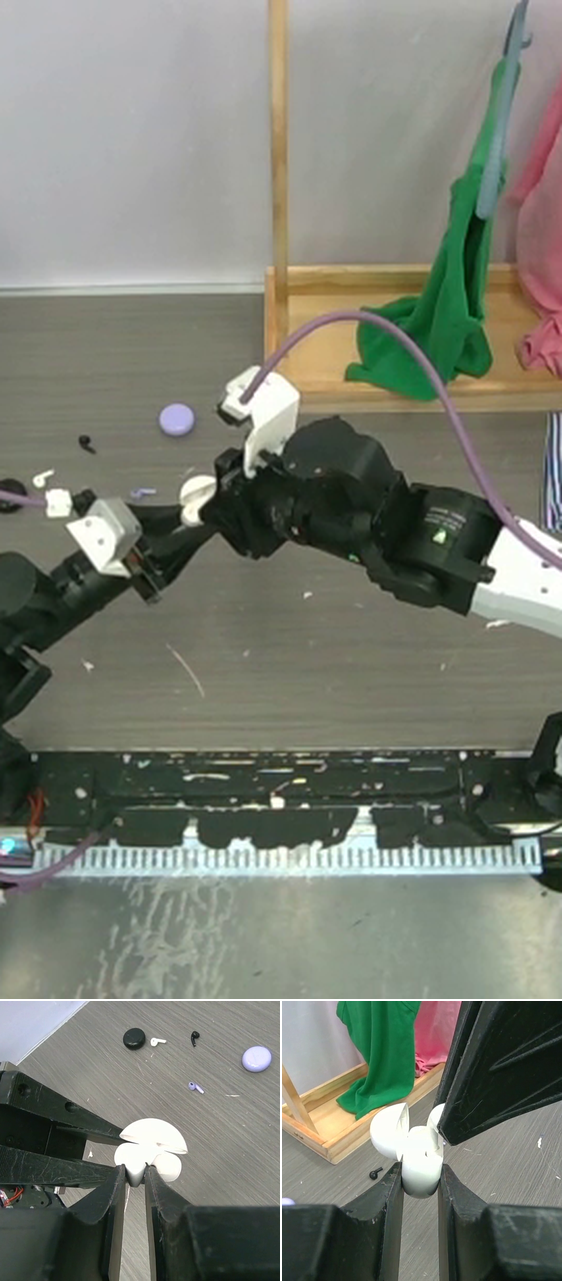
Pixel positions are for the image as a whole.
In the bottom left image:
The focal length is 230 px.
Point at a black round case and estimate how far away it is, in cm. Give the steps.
Location: (134, 1038)
Opposite edges: (122, 1038), (145, 1038)
Size in pixels = 145 − 122 = 23 px
Physical size ≈ 4.9 cm
Distance from the camera = focal length × physical size / size in pixels = 230 × 4.9 / 23 = 49.0 cm
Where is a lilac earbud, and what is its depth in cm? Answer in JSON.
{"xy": [194, 1087], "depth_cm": 43.7}
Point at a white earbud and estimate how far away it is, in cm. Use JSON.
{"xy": [137, 1168], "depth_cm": 14.0}
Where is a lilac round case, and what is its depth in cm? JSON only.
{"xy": [256, 1058], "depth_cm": 41.1}
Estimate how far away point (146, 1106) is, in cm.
45.5
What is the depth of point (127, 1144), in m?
0.165
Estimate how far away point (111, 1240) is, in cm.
6.9
